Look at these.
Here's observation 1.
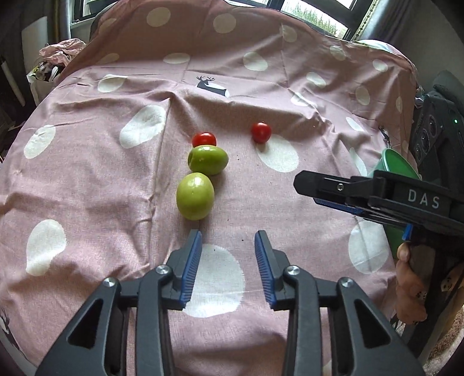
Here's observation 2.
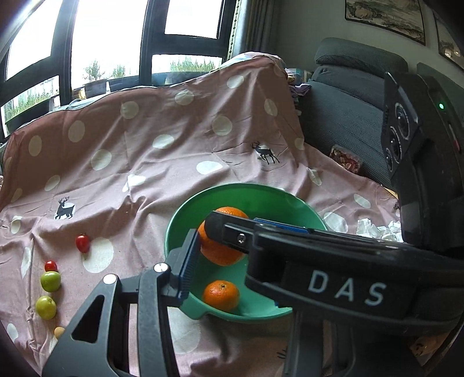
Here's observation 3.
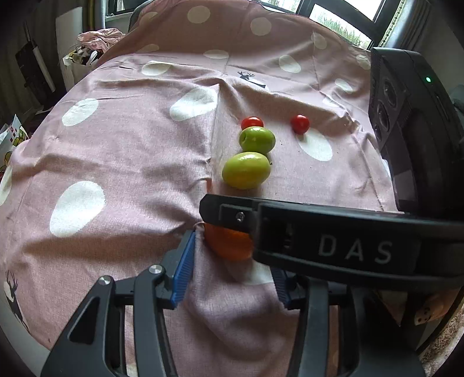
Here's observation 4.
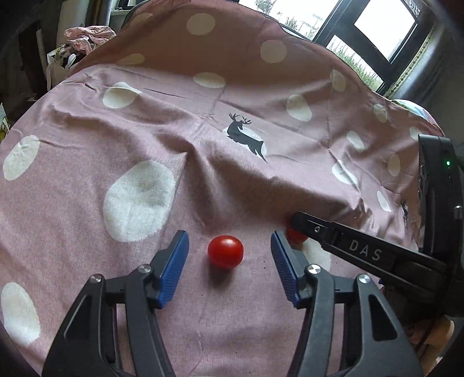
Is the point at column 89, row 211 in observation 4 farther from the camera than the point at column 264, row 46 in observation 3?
nope
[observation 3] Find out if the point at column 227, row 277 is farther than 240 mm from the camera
nope
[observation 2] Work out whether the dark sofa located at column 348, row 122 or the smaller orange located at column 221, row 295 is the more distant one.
the dark sofa
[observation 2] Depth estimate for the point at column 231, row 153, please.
roughly 523 mm
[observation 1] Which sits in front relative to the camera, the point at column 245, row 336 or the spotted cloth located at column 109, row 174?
the point at column 245, row 336
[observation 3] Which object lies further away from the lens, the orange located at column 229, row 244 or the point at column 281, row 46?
the point at column 281, row 46
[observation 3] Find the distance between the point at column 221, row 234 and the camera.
roughly 110 mm
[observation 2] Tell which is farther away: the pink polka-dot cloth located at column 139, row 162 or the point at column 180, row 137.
the point at column 180, row 137
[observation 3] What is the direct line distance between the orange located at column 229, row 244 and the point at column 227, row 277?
roughly 30 mm
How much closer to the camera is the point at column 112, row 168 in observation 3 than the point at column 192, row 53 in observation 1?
213 mm
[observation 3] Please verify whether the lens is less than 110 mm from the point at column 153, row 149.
nope
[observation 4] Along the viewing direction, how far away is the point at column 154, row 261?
roughly 82 mm
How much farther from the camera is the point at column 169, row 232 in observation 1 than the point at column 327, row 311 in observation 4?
106 mm
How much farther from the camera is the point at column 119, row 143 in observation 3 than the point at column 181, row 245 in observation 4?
71 mm
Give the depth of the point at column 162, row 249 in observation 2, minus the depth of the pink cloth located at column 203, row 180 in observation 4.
68 mm
